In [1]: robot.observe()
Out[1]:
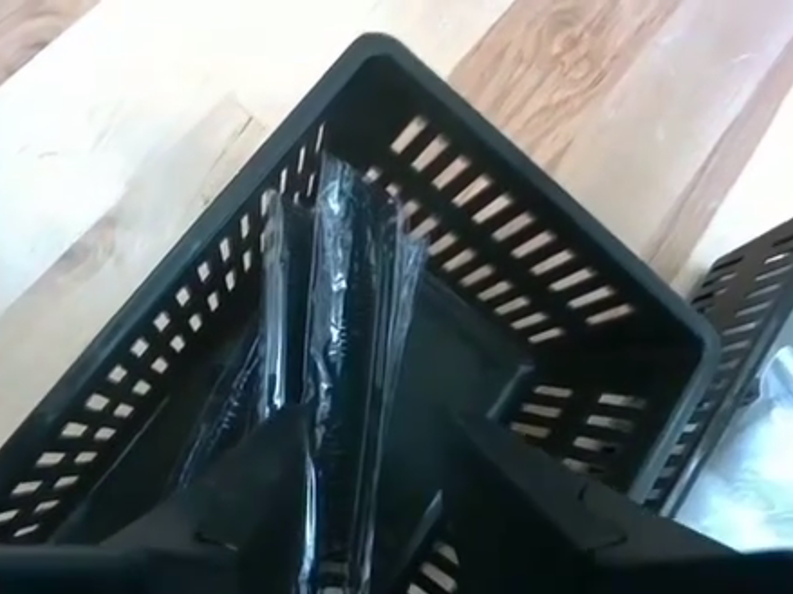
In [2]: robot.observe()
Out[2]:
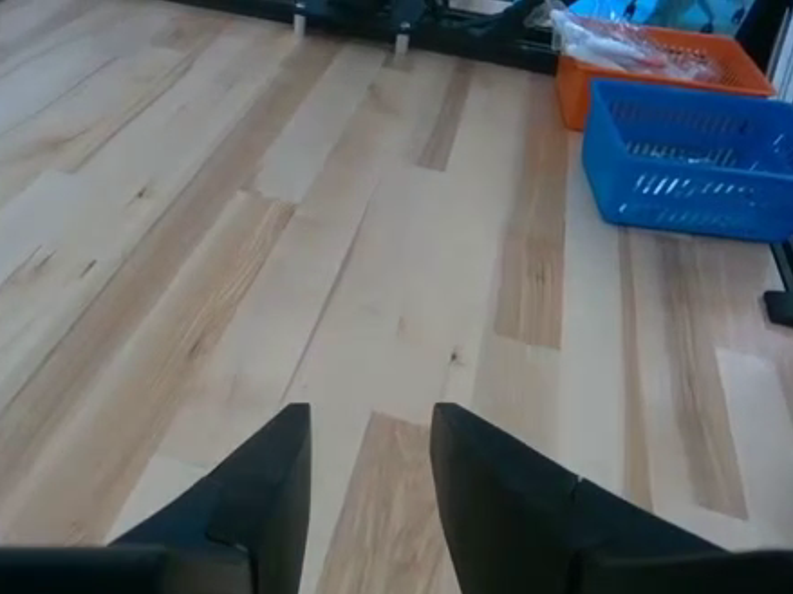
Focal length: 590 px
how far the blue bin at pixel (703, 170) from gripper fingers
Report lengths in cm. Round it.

Approx. 36 centimetres.

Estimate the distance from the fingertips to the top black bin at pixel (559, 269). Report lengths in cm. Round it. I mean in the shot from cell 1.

Approx. 7 centimetres.

